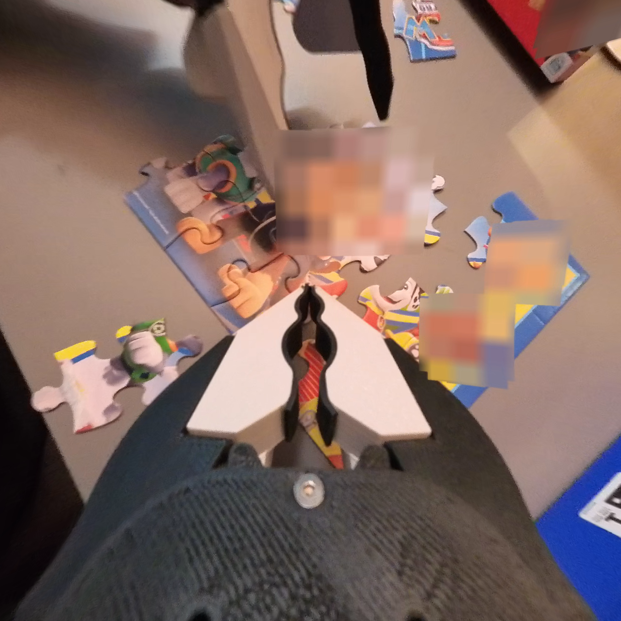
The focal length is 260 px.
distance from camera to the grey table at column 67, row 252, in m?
Around 0.152 metres.
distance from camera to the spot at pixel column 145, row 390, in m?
Around 0.145 metres.
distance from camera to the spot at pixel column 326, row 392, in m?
Around 0.074 metres.
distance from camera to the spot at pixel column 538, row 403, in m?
Around 0.175 metres.
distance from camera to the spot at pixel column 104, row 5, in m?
Around 0.183 metres.
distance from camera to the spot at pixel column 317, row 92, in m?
Around 0.195 metres.
